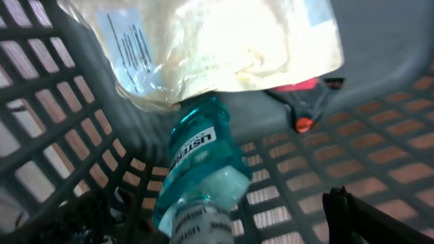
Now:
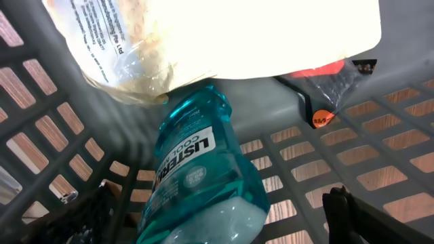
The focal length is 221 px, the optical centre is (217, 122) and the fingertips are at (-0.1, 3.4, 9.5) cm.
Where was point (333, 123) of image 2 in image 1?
[313, 129]
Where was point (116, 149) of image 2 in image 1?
[136, 148]
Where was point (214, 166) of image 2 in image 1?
[214, 149]
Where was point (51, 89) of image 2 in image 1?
[90, 99]
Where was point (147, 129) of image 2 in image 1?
[161, 133]
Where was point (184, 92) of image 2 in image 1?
[193, 102]
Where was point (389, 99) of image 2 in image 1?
[358, 109]
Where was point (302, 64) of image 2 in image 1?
[281, 81]
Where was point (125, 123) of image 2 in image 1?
[143, 128]
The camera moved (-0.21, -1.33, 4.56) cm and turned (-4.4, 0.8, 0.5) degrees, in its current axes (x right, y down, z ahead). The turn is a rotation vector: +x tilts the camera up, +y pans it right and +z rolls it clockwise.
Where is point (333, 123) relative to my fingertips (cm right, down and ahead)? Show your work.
In image 1: (313, 129)
Lens distortion: small
Without the rotation = (313, 129) rotated by (4.4, -0.8, -0.5) degrees = (309, 111)
Disparity in x = 309 - 333 = -24 px
Pixels from centre = 309 - 217 = 92 px
Depth = (focal length × move right - pixels from centre × move ahead) / disparity = (221 × (-0.21) - 92 × 4.56) / (-24) = (-46.41 - 419.52) / (-24) = -465.93 / (-24) = 19.4 cm
Right of the camera = (x - centre x) × depth / focal length = (333 - 217) × 19.4 / 221 = 10.2 cm
Down from the camera = (y - centre y) × depth / focal length = (123 - 122) × 19.4 / 221 = 0.1 cm
Offset = (right, down, depth) - fingertips = (10.2, 0.1, 19.4) - (-0.1, 3.4, 9.5) = (10.3, -3.3, 9.9) cm
Between the fingers? no
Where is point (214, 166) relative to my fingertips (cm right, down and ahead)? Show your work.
In image 1: (214, 149)
Lens distortion: small
Without the rotation = (214, 149) rotated by (4.4, -0.8, -0.5) degrees = (211, 132)
Disparity in y = 132 - 166 = -34 px
Pixels from centre = 132 - 122 = 10 px
Depth = (focal length × move down - pixels from centre × move ahead) / disparity = (221 × (-1.33) - 10 × 4.56) / (-34) = (-293.93 - 45.6) / (-34) = -339.53 / (-34) = 10.0 cm
Right of the camera = (x - centre x) × depth / focal length = (214 - 217) × 10.0 / 221 = -0.1 cm
Down from the camera = (y - centre y) × depth / focal length = (166 - 122) × 10.0 / 221 = 2.0 cm
Offset = (right, down, depth) - fingertips = (-0.1, 2.0, 10.0) - (-0.1, 3.4, 9.5) = (0.0, -1.4, 0.5) cm
Between the fingers? maybe
